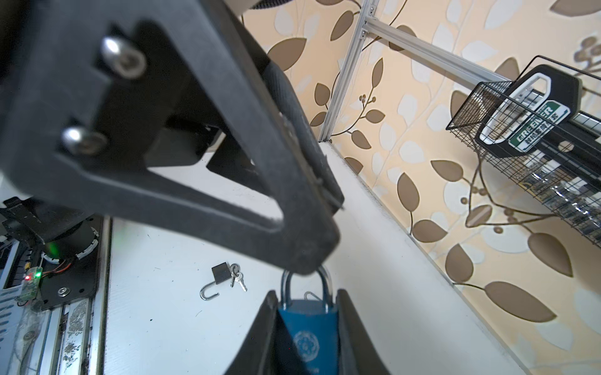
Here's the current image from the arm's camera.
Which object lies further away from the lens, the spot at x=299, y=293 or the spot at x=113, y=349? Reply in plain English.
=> Between the spot at x=299, y=293 and the spot at x=113, y=349, the object deeper in the scene is the spot at x=299, y=293.
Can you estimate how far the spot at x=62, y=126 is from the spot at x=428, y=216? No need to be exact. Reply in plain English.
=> The distance separating the spot at x=428, y=216 and the spot at x=62, y=126 is roughly 718 mm.
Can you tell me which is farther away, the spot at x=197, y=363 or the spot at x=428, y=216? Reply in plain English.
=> Seen from the camera, of the spot at x=197, y=363 and the spot at x=428, y=216 the further one is the spot at x=428, y=216.
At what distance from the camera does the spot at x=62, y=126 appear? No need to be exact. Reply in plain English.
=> From the lens, the spot at x=62, y=126 is about 49 mm away.
